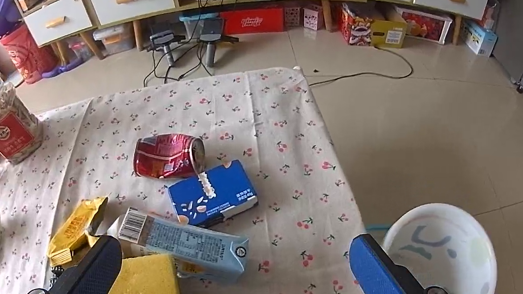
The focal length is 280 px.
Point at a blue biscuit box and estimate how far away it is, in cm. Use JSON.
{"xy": [221, 192], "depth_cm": 30.5}
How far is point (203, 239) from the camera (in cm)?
23.7
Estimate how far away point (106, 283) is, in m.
0.09
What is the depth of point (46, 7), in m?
0.88
